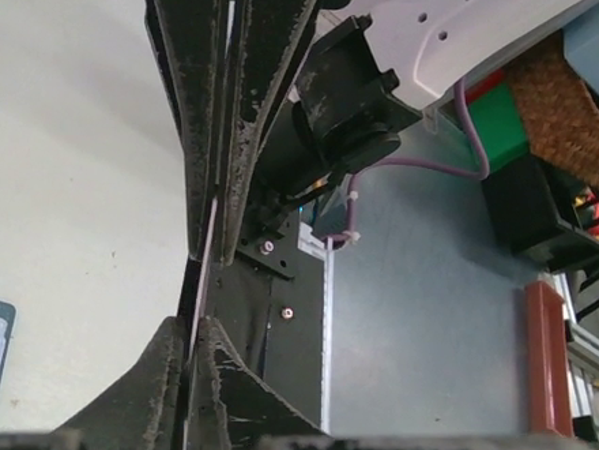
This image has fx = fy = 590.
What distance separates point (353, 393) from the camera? approximately 475 mm
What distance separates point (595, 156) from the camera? approximately 778 mm
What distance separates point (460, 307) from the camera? approximately 654 mm
